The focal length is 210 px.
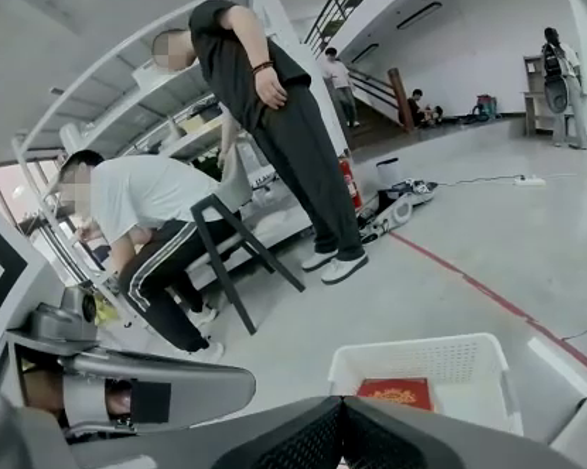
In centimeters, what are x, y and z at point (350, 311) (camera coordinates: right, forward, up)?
(22.2, 79.3, -30.6)

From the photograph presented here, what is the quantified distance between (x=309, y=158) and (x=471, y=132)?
258.1cm

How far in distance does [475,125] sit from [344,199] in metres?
2.96

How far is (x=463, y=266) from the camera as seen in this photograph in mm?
689

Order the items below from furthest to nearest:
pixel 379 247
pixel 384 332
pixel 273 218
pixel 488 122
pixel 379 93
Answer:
pixel 379 93, pixel 488 122, pixel 273 218, pixel 379 247, pixel 384 332

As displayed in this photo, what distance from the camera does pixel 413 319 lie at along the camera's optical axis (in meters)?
0.60

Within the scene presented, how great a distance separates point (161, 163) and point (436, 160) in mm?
2446

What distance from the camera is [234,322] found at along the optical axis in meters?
1.17

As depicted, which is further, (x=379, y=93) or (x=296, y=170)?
(x=379, y=93)

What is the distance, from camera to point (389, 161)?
178.0 cm

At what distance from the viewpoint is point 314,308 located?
0.92m

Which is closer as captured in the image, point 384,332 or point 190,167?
point 384,332

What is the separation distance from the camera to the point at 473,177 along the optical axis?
1.40 m

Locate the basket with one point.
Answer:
[474, 365]

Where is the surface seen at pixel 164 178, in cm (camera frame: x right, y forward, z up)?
(-52.7, 87.1, 24.4)

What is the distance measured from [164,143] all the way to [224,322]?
1.17 meters

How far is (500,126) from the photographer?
6.766 ft

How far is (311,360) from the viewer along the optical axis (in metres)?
0.67

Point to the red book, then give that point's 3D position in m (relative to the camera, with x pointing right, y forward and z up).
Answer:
(396,393), at (0.211, 0.333, -0.334)
